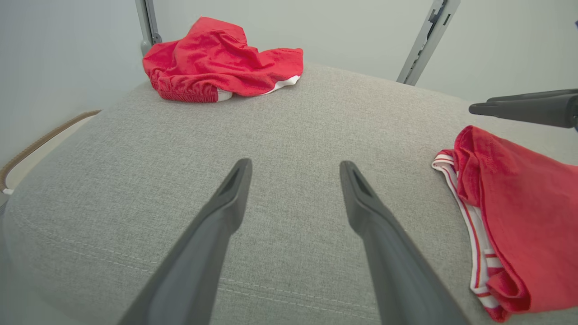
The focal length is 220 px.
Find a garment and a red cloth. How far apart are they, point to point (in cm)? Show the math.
Garment: at (512, 186), depth ≈ 22.7 cm
Red cloth: at (205, 62), depth ≈ 31.1 cm
Offset in the image plane ≈ 39.5 cm
Depth offset = 31.1 - 22.7 = 8.4 cm
Distance = √(offset in the image plane² + depth offset²) = √(39.5² + 8.4²) = 40.4 cm
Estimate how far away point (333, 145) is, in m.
0.276
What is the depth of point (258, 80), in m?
0.326
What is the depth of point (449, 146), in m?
0.310
